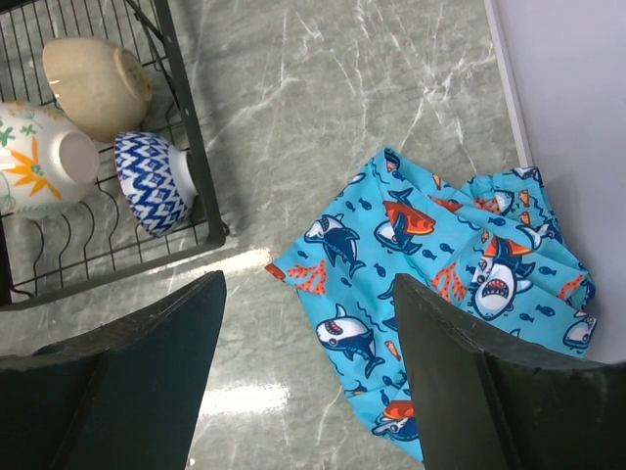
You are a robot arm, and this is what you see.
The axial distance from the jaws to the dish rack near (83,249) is 208 mm.
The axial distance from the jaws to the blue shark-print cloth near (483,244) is 156 mm.
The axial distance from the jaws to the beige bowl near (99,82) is 291 mm.
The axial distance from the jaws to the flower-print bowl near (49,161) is 205 mm.
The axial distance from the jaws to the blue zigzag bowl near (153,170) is 199 mm.
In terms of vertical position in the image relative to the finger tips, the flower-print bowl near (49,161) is further up.
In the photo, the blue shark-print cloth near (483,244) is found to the right of the gripper.
